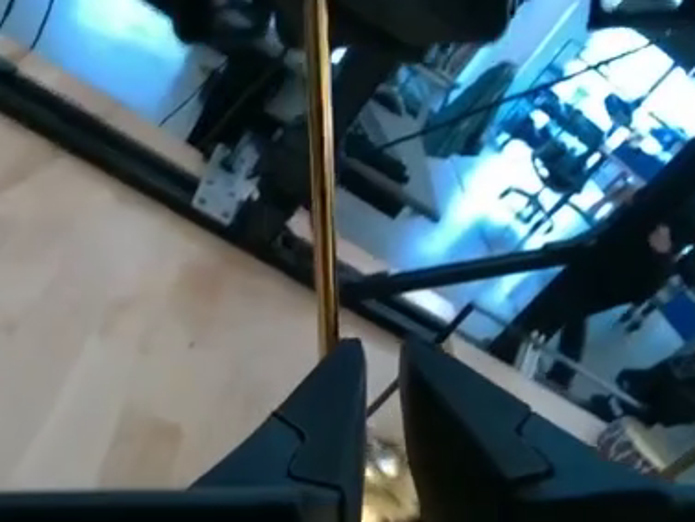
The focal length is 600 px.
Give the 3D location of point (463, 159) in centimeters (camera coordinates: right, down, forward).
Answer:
(90.8, -79.9, 473.4)

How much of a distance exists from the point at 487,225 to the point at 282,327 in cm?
399.8

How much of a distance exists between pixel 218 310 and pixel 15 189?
0.720 feet

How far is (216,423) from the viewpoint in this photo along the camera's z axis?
476mm

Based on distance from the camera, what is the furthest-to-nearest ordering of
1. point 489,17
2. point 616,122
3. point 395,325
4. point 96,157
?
point 616,122 > point 395,325 > point 96,157 > point 489,17

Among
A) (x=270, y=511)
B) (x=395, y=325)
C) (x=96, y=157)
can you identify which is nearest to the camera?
(x=270, y=511)

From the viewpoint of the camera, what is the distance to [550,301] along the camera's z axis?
0.755m

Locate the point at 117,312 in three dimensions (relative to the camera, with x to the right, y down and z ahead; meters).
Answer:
(-0.197, 0.044, 0.501)

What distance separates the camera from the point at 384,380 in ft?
2.229

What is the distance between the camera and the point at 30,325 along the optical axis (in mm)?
435

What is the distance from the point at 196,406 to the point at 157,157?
1.115ft

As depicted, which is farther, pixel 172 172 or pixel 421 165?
pixel 421 165

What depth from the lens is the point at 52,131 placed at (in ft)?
2.049

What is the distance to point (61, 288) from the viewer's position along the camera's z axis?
1.578 ft

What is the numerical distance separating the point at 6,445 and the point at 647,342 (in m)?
4.778

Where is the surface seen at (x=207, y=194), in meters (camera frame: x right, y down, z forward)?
(-0.166, -0.078, 0.699)

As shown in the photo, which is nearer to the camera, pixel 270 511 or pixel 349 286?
pixel 270 511

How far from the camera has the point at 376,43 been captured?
0.162 m

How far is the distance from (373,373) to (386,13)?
0.556 metres

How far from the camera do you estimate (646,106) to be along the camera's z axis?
14.309 ft

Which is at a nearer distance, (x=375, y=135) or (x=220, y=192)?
(x=220, y=192)

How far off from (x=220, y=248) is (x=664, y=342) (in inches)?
174.42

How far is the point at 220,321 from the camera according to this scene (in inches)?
22.64
